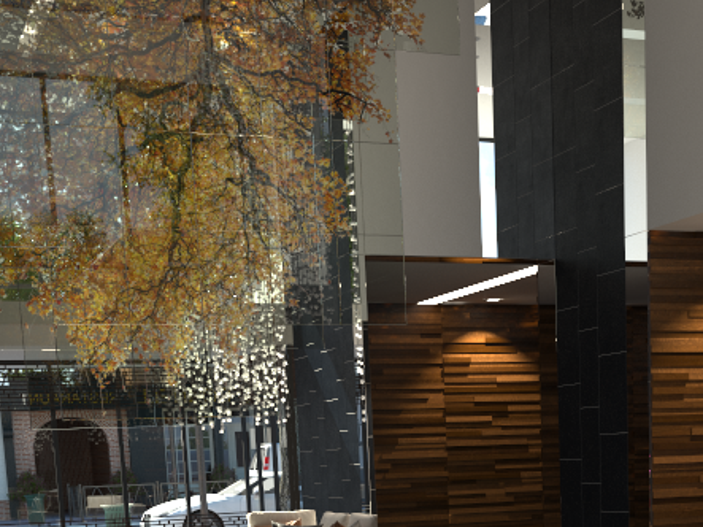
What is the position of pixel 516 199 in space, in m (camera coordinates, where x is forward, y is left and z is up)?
(10.81, -1.23, 0.46)

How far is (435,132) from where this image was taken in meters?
10.7

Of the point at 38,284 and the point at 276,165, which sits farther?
the point at 276,165

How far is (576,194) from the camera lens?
1056 centimetres

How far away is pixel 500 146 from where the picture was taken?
10.8 m

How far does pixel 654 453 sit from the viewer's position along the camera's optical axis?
9.39m

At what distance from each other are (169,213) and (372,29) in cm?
179

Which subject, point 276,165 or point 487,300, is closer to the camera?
point 276,165

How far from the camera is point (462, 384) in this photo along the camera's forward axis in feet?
44.8

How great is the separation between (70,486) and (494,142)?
4.00 metres

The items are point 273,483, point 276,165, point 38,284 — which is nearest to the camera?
point 38,284

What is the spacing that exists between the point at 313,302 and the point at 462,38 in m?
2.62

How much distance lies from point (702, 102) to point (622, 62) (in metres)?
1.08

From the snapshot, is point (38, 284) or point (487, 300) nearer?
point (38, 284)

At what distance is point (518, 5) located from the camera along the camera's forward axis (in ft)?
36.1

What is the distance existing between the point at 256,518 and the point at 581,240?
10.2ft

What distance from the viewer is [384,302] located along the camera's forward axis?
9.38 meters

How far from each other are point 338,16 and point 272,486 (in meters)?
3.06

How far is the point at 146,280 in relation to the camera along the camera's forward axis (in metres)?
8.90

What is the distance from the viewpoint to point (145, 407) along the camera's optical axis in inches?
346

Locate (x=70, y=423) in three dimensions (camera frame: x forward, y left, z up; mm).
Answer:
(9530, 1896, -1051)

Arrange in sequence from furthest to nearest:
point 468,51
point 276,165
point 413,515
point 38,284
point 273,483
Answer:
point 413,515
point 468,51
point 273,483
point 276,165
point 38,284

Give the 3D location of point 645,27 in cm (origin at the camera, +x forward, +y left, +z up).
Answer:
(974, -193, 148)
